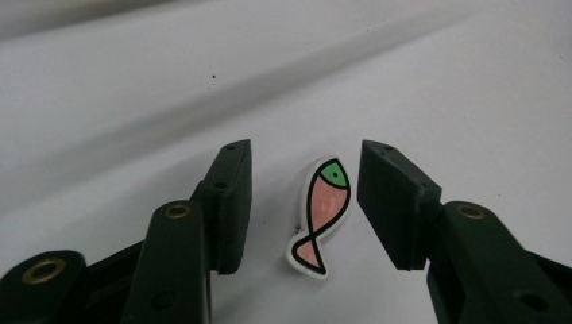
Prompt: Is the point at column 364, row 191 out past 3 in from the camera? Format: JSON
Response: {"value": true}

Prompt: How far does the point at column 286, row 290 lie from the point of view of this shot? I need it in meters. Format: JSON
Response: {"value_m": 0.120}

